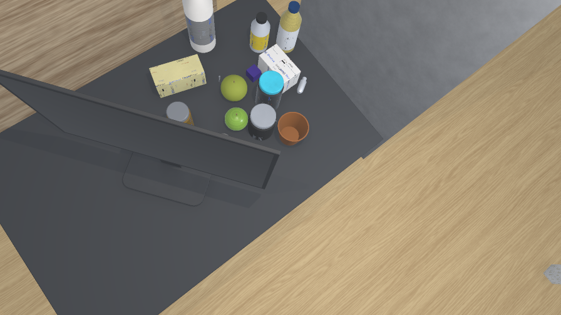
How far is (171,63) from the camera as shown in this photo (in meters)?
1.016

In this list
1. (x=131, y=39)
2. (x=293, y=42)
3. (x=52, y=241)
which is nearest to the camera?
(x=52, y=241)

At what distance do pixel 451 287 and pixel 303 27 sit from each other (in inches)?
54.78

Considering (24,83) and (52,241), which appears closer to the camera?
(24,83)

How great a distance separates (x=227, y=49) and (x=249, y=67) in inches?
4.14

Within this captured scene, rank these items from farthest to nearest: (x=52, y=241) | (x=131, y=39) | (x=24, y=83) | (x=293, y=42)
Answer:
1. (x=131, y=39)
2. (x=293, y=42)
3. (x=52, y=241)
4. (x=24, y=83)

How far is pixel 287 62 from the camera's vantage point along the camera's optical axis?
105.3 centimetres

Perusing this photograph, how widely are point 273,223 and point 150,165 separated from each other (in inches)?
14.35

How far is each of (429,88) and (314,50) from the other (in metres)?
0.607

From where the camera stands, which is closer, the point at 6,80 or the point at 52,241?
the point at 6,80

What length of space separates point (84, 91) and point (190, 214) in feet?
1.509

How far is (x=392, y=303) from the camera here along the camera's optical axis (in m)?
1.708

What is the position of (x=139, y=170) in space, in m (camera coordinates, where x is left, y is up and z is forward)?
(0.376, -0.036, 0.986)

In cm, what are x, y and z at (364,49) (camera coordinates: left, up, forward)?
(-30.7, 39.3, 134.6)

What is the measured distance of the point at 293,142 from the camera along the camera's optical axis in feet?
3.324

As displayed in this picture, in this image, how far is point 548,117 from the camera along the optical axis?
82.16 inches

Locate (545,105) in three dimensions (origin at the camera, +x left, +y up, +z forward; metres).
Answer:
(-1.510, 0.294, 2.105)

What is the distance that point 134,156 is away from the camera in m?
0.994

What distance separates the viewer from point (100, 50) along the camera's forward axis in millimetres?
1365

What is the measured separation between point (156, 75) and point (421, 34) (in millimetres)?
767

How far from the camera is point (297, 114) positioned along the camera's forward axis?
101.7 centimetres

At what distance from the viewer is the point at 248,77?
110.1 cm
